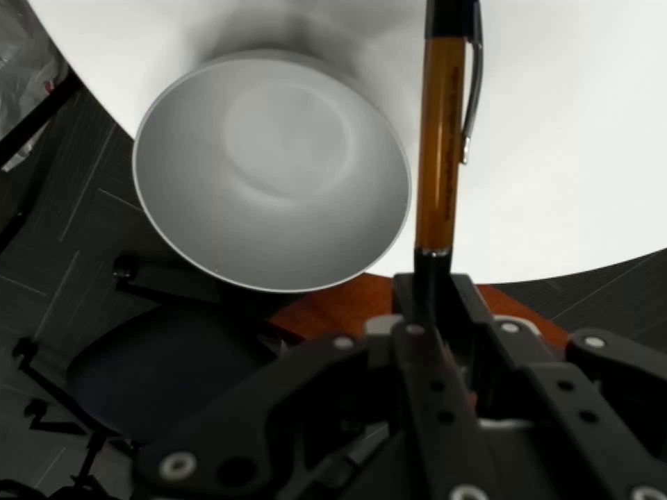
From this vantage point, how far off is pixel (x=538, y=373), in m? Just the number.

0.100

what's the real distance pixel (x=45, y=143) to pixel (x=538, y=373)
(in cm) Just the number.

141.1

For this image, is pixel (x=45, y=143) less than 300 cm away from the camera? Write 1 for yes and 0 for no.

1

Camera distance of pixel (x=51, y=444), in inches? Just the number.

89.2

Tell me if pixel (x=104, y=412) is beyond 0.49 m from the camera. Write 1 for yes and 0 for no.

1

